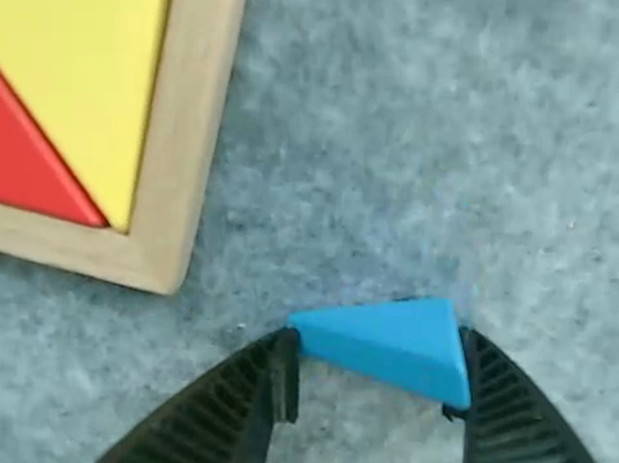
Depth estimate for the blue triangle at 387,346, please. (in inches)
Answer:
~4.1 inches
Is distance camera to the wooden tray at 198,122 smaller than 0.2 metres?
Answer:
yes
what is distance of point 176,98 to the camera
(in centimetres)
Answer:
~9.9 centimetres
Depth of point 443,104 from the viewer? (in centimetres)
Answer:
~10.4 centimetres
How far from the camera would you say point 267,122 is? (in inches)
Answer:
~4.2 inches
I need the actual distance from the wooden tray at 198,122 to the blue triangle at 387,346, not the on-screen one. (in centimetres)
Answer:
~5.2 centimetres
